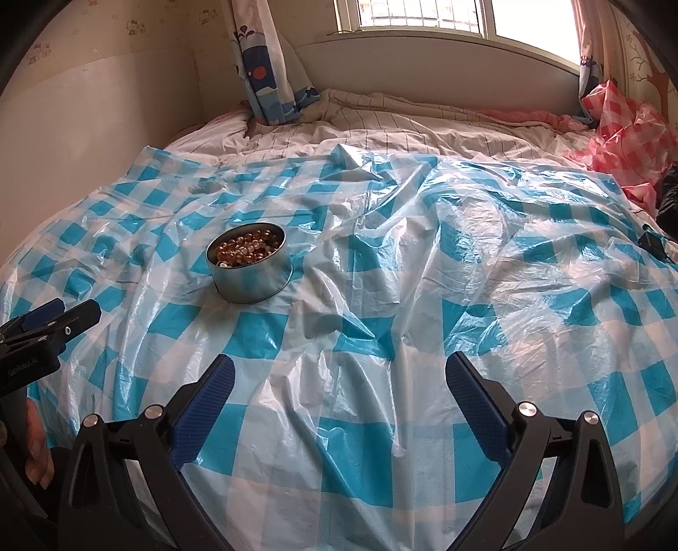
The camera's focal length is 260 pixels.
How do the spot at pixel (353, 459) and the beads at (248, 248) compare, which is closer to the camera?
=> Closer: the spot at pixel (353, 459)
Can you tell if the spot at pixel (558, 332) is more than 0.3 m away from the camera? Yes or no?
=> no
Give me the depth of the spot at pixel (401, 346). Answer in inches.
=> The spot at pixel (401, 346) sits about 7.5 in away.
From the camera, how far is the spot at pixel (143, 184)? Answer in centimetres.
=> Roughly 50.7 cm.
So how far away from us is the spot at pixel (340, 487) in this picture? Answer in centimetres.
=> Roughly 11.7 cm.
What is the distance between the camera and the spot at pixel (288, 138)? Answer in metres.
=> Looks like 0.781 m.
